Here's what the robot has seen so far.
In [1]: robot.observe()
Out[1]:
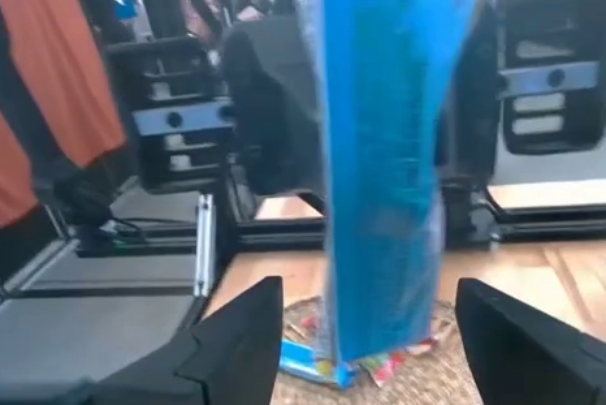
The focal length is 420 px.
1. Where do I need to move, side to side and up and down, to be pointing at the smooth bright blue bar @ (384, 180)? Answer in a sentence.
The alignment correction needed for the smooth bright blue bar @ (384, 180) in the gripper frame is 0.1 cm to the right and 3.3 cm up.
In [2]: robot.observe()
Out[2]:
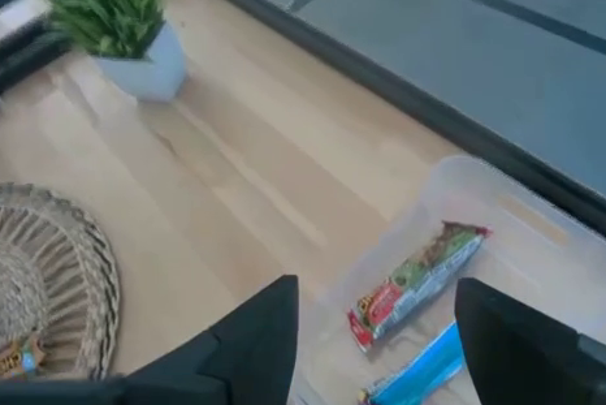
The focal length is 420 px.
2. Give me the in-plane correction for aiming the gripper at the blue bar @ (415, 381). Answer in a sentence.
You point straight at the blue bar @ (415, 381) after moving 4.6 cm to the right and 14.7 cm down.
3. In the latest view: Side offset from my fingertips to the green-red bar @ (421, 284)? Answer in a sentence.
I need to move sideways to line up with the green-red bar @ (421, 284), and the move is 5.3 cm to the right.
